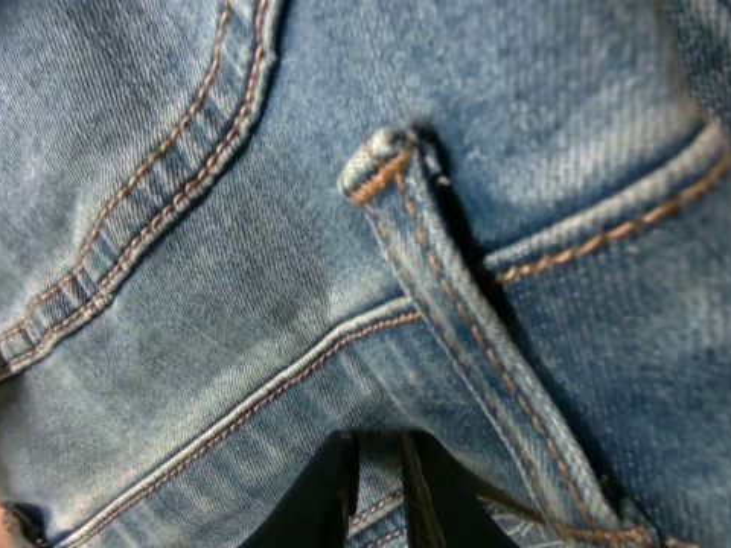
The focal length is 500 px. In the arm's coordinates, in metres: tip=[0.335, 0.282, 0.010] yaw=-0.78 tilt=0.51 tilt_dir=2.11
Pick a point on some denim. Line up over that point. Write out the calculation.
Denim: pixel (474, 221)
Where the gripper would land: (393, 437)
Error right in the picture ≈ 0.013 m
Error up in the picture ≈ 0.045 m
Picture right, in the arm's axes = (cos(yaw), sin(yaw)) = (cos(-0.78), sin(-0.78)) = (0.711, -0.703)
Picture up, in the arm's axes = (-sin(yaw), cos(yaw)) = (0.703, 0.711)
Move = error right × picture right + error up × picture up = 0.013 × (0.711, -0.703) + 0.045 × (0.703, 0.711) = (0.041, 0.023) m
New position = tip + move = (0.335, 0.282) + (0.041, 0.023) = (0.376, 0.305) m
Length of the move = √(0.041² + 0.023²) = 0.047 m
Lined up to begin with (within 0.02 m)? 0.047 ≥ 0.02, so no
